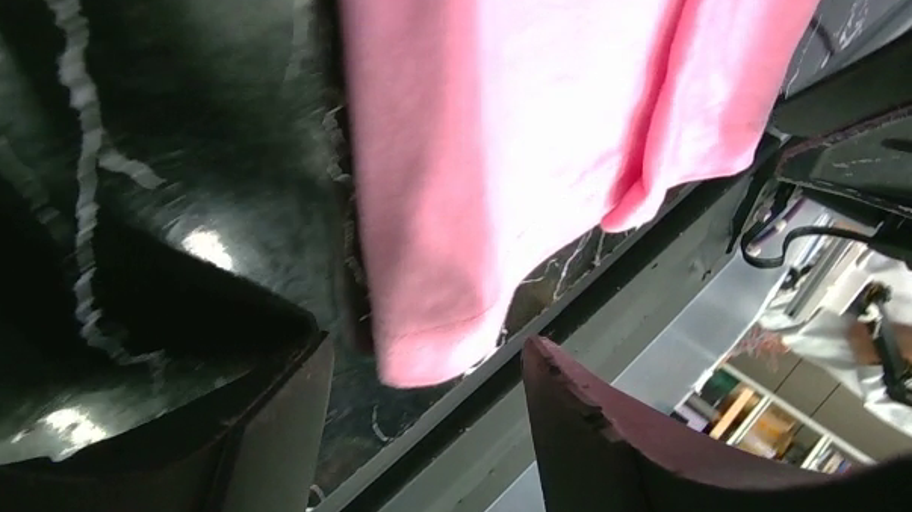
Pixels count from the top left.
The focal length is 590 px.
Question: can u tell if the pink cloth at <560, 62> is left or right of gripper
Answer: The answer is right.

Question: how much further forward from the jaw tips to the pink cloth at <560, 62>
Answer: Approximately 54 millimeters.

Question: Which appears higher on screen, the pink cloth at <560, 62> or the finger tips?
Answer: The pink cloth at <560, 62> is higher in the picture.

